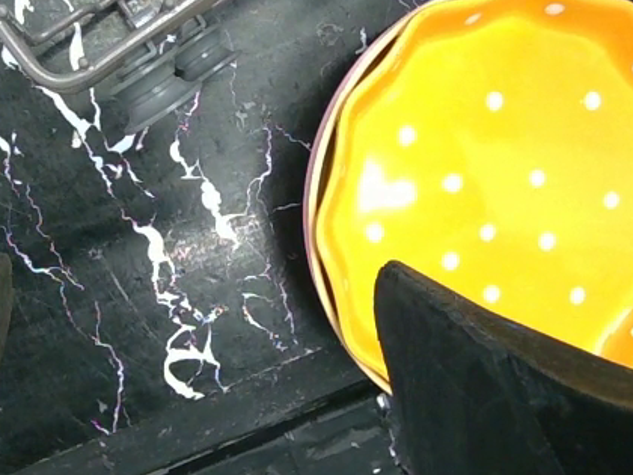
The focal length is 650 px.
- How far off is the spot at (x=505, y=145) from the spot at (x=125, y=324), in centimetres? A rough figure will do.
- The vector from the spot at (x=125, y=324) to the spot at (x=505, y=145) has a length of 19 centimetres.
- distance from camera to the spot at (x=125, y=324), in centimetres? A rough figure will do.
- Measured from the camera, the spot at (x=125, y=324) is 30 centimetres away.
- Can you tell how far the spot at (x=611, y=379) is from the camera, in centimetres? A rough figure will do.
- The camera sees the spot at (x=611, y=379) at a depth of 9 centimetres.
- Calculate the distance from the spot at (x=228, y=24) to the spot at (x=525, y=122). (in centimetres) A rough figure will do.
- The real-world distance between the spot at (x=228, y=24) and the spot at (x=525, y=122) is approximately 14 centimetres.
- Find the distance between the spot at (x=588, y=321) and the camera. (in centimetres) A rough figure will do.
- The spot at (x=588, y=321) has a depth from the camera of 34 centimetres.
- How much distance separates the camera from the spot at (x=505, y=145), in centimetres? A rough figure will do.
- Measured from the camera, the spot at (x=505, y=145) is 30 centimetres away.
